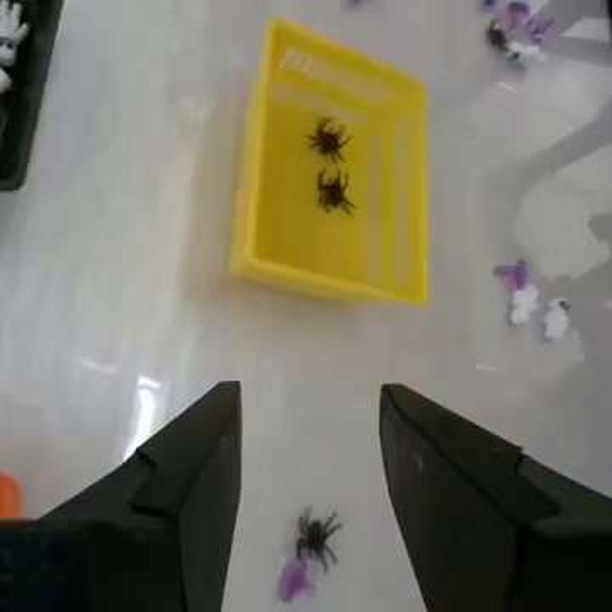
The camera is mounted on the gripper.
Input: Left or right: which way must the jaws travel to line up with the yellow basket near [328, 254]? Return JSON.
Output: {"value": "right"}
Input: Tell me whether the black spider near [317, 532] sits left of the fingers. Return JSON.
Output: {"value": false}
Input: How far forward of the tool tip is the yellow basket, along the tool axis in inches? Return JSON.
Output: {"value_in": 9.9}
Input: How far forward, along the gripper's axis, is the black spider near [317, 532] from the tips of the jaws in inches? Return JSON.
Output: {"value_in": 6.0}
